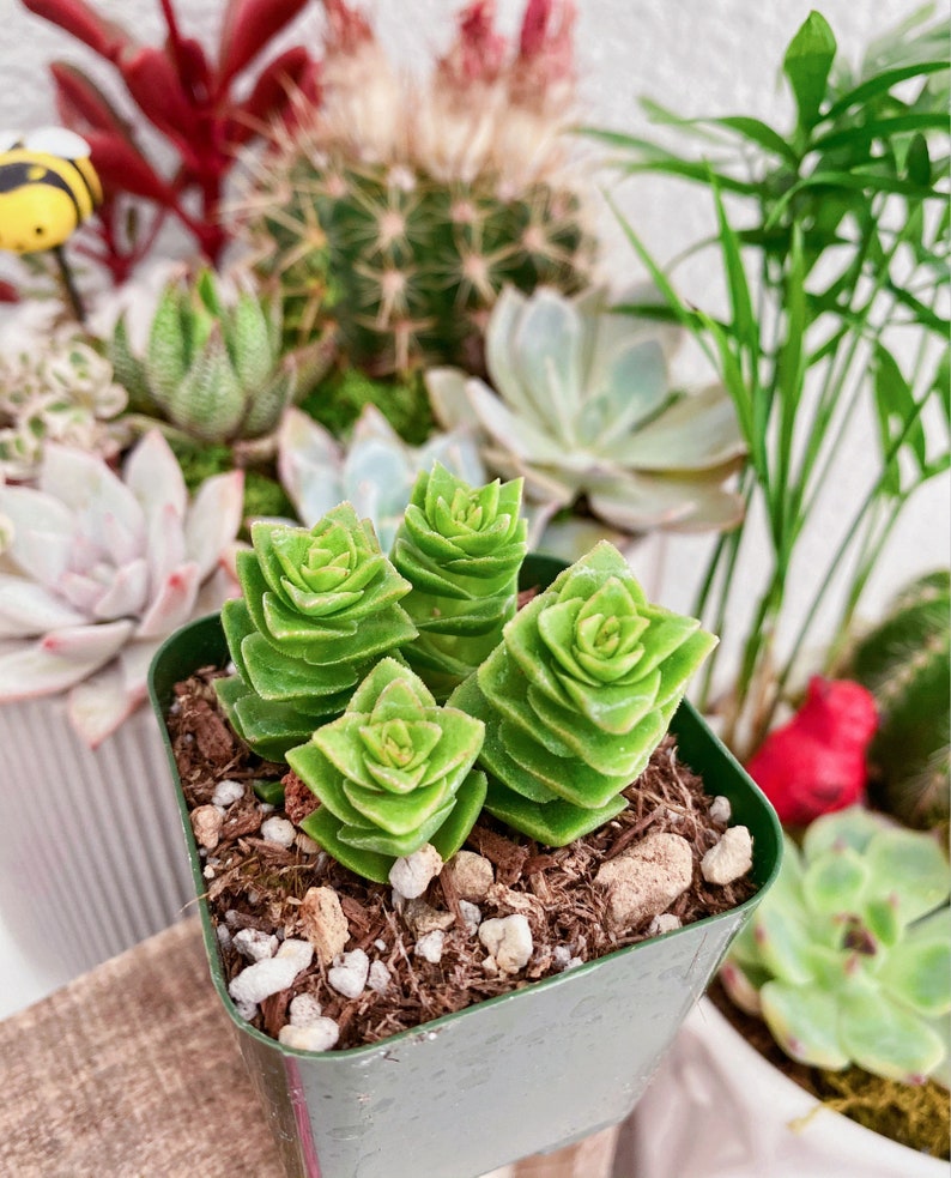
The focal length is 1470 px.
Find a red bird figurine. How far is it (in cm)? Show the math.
Pixel: (818, 753)
Opposite edges: (780, 820), (859, 684)
Size in pixels = √((859 - 780)² + (820 - 684)²) = 157 px
Physical size ≈ 2.8 cm
Distance = focal length · physical size / size in pixels = 1470 · 2.8 / 157 = 26.2 cm
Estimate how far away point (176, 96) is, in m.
0.269
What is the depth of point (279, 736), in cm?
16.8
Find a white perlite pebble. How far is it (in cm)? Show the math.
Pixel: (646, 879)
Opposite edges: (607, 913), (686, 841)
Size in pixels = √((686 - 607)² + (913 - 841)²) = 107 px
Physical size ≈ 1.2 cm
Distance = focal length · physical size / size in pixels = 1470 · 1.2 / 107 = 16.5 cm
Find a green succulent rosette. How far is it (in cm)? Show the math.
Pixel: (579, 698)
Opposite edges: (516, 829), (634, 578)
Size in pixels = √((634 - 516)² + (829 - 578)²) = 277 px
Physical size ≈ 2.9 cm
Distance = focal length · physical size / size in pixels = 1470 · 2.9 / 277 = 15.4 cm
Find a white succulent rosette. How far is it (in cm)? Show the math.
Pixel: (597, 412)
Opposite edges: (486, 345), (740, 501)
Size in pixels = √((740 - 486)² + (501 - 345)²) = 298 px
Physical size ≈ 5.5 cm
Distance = focal length · physical size / size in pixels = 1470 · 5.5 / 298 = 27.1 cm
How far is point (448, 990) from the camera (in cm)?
15.7
